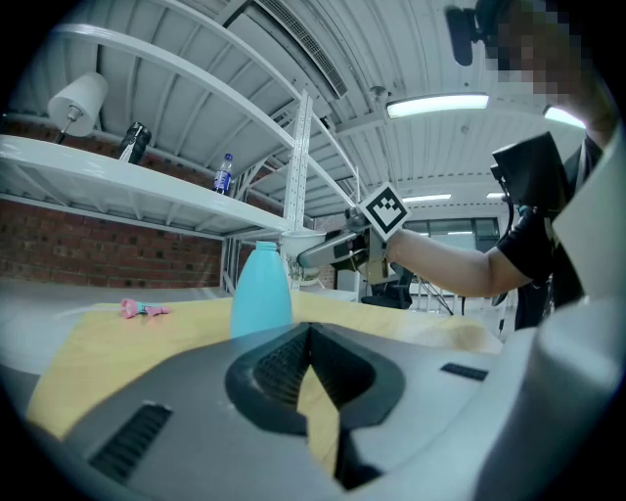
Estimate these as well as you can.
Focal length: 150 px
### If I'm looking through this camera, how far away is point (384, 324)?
around 269 millimeters

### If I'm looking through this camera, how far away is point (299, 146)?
around 649 millimeters

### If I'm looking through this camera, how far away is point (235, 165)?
around 791 millimeters

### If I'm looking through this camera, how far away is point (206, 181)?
around 835 millimeters

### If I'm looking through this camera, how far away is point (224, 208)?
around 369 millimeters

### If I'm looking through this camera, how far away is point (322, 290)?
around 1457 millimeters

